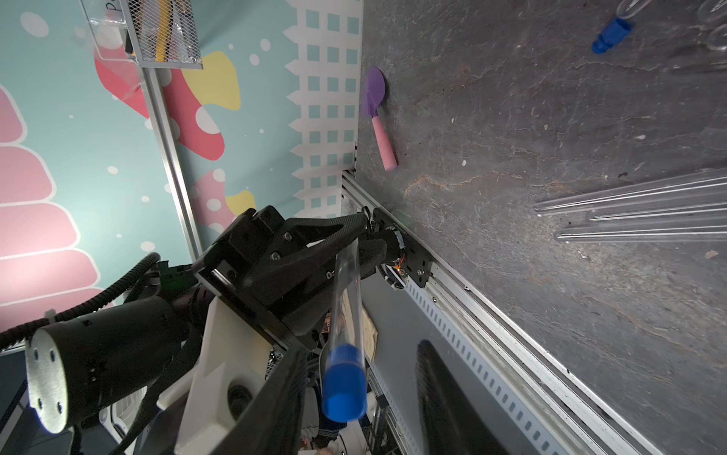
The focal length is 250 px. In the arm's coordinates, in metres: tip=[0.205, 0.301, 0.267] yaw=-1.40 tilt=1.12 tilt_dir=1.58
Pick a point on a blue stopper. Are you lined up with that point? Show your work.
Blue stopper: at (617, 29)
Spot straight below the gripper: (654, 242)
Error right in the image ≈ -0.053 m
Error up in the image ≈ 0.148 m
Image right, in the arm's axes = (cos(yaw), sin(yaw)) = (cos(-1.40), sin(-1.40)) = (0.170, -0.985)
Image up, in the arm's axes = (-sin(yaw), cos(yaw)) = (0.985, 0.170)
Move = error right × image right + error up × image up = -0.053 × (0.170, -0.985) + 0.148 × (0.985, 0.170) = (0.137, 0.077) m
Goal = tip + move = (0.205, 0.301) + (0.137, 0.077) = (0.342, 0.378) m
Distance to move = √(0.137² + 0.077²) = 0.157 m
Lined up (within 0.02 m)? 0.157 ≥ 0.02, so no
